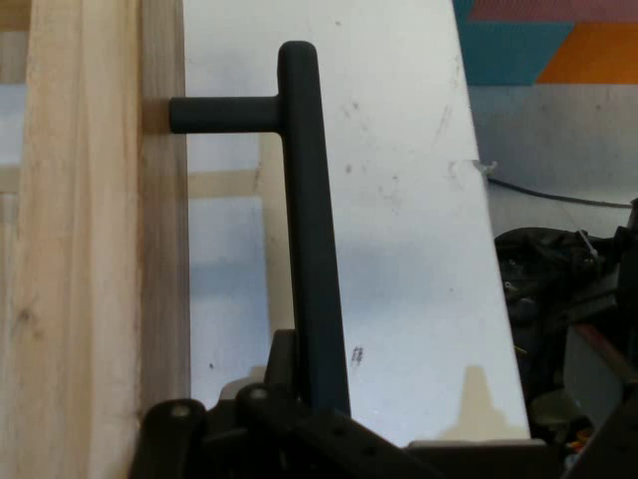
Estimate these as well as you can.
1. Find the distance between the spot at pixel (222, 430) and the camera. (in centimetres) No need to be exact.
13 centimeters
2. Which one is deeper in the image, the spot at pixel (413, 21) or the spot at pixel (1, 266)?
The spot at pixel (413, 21)
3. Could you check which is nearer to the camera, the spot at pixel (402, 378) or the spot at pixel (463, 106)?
The spot at pixel (402, 378)
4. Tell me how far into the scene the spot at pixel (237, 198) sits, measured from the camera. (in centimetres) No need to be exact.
28 centimeters
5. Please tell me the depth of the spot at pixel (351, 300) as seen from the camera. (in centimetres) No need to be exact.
27 centimeters
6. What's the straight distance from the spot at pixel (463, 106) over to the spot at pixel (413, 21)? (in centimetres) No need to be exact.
6 centimeters
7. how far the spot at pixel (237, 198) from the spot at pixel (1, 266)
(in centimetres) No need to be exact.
10 centimeters
